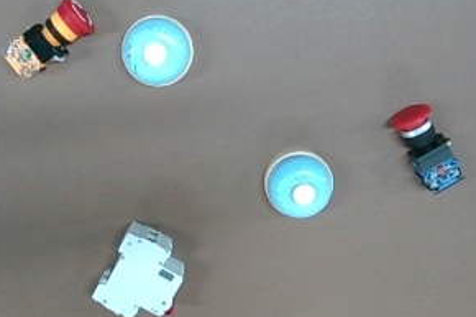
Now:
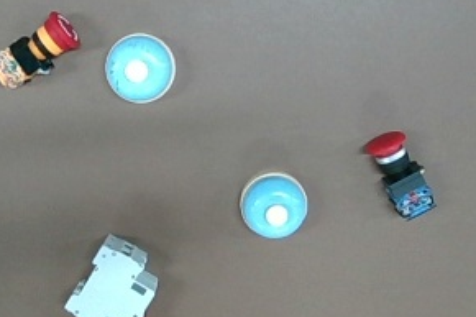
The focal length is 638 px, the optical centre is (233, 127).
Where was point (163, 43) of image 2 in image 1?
[180, 24]
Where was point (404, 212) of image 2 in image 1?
[432, 186]
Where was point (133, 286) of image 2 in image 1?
[161, 273]
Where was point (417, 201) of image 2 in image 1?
[445, 173]
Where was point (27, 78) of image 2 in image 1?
[42, 66]
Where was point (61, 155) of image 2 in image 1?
[80, 143]
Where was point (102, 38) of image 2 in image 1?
[117, 22]
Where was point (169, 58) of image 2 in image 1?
[187, 39]
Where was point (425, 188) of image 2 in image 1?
[453, 160]
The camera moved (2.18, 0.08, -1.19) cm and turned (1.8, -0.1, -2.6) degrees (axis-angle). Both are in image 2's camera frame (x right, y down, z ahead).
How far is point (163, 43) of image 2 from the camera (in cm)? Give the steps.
Same point in image 1: (180, 24)
Lens distortion: small
Without the rotation = (180, 24) rotated by (-1.8, 0.1, 2.6) degrees = (186, 42)
Disparity in x = 186 - 163 = 23 px
Pixels from centre = 186 - 233 = -47 px
Depth = (focal length · move right - pixels from centre · move ahead) / disparity = (638 · 2.18 - (-47) · (-1.19)) / 23 = (1390.84 - 55.93) / 23 = 1334.91 / 23 = 58.0 cm
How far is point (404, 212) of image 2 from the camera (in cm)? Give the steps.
Same point in image 1: (432, 186)
Lens distortion: small
Without the rotation = (432, 186) rotated by (-1.8, 0.1, 2.6) degrees = (431, 215)
Disparity in x = 431 - 404 = 27 px
Pixels from centre = 431 - 233 = 198 px
Depth = (focal length · move right - pixels from centre · move ahead) / disparity = (638 · 2.18 - 198 · (-1.19)) / 27 = (1390.84 - (-235.62)) / 27 = 1626.46 / 27 = 60.2 cm
